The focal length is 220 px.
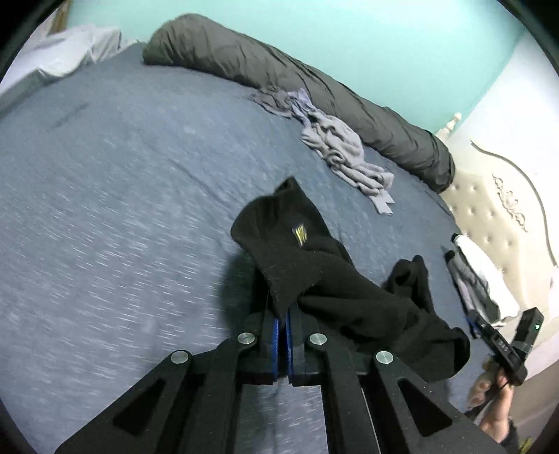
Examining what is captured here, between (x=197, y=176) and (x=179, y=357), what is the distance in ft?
1.057

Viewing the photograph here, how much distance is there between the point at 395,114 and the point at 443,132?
488mm

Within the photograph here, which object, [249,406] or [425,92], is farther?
[425,92]

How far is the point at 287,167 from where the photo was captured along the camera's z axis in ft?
1.549

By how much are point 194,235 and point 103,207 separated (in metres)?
0.141

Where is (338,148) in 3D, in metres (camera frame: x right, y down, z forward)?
(0.172, -0.265, 0.584)

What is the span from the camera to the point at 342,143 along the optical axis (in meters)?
0.601

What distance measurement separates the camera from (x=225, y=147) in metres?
0.412

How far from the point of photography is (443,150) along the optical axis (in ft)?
3.053

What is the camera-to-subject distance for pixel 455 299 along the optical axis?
532 mm

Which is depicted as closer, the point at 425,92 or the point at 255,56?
the point at 255,56

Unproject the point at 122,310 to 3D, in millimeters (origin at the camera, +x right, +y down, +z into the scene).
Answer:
(-168, 78, 174)

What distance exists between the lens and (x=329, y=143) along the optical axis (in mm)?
598

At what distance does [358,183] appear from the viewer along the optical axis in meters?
0.584

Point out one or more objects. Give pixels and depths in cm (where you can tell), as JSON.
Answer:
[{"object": "blue-grey bed", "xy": [122, 210], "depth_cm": 23.1}, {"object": "tufted headboard", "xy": [500, 210]}, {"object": "black garment", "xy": [314, 265]}, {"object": "small gold logo", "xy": [299, 235]}]

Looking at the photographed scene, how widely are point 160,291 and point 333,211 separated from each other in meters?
0.373

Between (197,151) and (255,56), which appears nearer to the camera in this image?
(197,151)

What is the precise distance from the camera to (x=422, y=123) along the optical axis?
1068 millimetres
